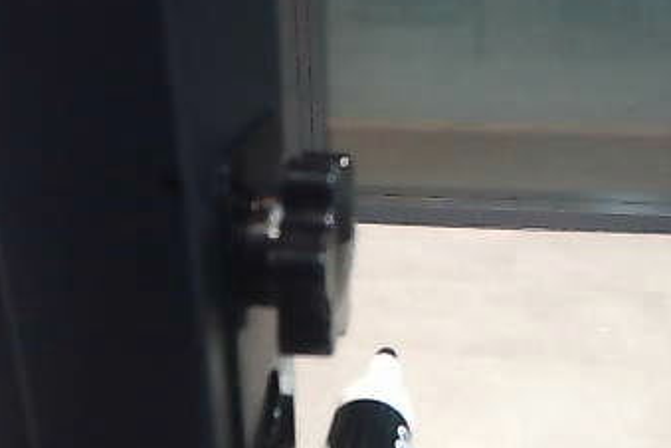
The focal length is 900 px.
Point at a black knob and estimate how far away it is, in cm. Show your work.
Position in the image: (297, 230)
Endpoints: (297, 155), (297, 353)
Apparent size = 353 - 155 = 198 px
Real size ~ 2.2 cm
Depth = focal length * real size / apparent size = 900 * 2.2 / 198 = 10.0 cm
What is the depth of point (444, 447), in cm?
149.0
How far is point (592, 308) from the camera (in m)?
1.891
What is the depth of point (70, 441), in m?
0.095
